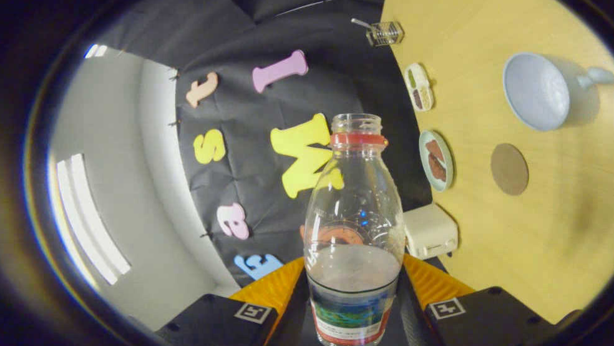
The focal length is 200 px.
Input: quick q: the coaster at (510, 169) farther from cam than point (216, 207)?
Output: No.
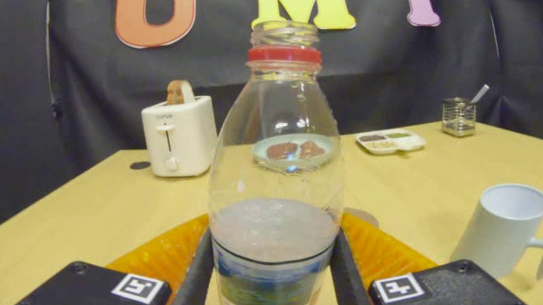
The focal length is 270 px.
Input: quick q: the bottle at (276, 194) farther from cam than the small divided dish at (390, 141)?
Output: No.
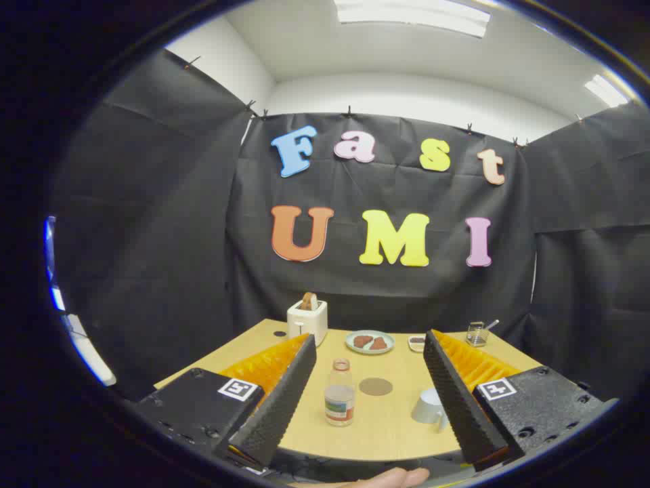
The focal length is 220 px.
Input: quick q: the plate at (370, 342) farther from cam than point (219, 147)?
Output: No.
